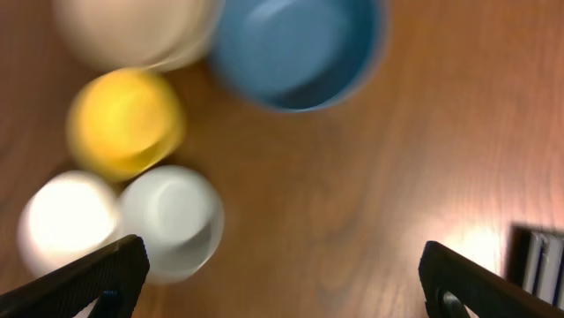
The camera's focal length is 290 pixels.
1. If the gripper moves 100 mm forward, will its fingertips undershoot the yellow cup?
yes
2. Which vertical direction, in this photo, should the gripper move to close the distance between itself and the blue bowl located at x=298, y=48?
up
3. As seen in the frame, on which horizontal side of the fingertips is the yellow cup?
left
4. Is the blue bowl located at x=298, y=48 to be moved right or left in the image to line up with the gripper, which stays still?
left
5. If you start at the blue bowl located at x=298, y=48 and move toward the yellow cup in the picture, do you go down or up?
down
